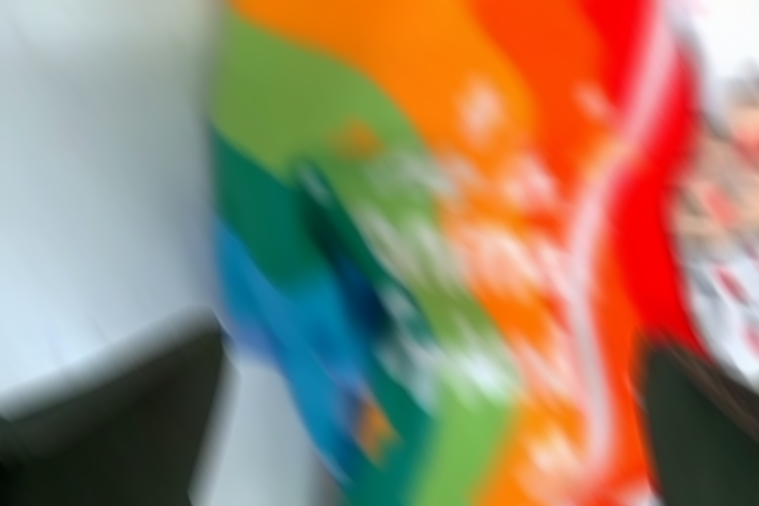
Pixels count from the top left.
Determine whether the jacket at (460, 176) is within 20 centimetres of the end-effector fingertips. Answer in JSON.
{"result": true}
